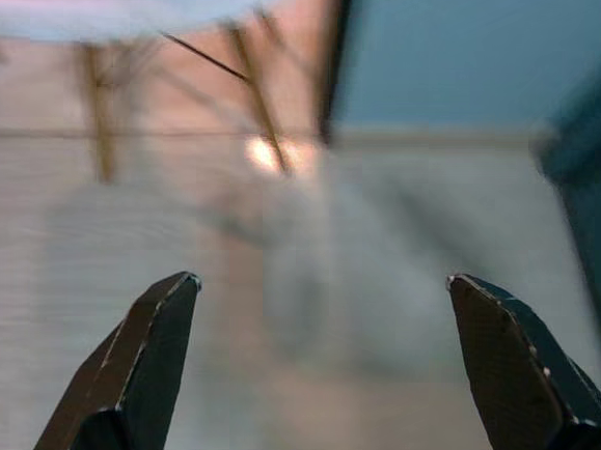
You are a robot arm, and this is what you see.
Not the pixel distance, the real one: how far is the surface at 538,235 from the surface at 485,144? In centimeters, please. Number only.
22.2
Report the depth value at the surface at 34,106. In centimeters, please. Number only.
89.4
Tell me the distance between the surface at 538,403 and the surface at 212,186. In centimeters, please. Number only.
80.8
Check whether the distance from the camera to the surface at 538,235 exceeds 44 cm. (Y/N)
Y
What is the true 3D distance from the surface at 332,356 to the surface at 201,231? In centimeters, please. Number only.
34.1
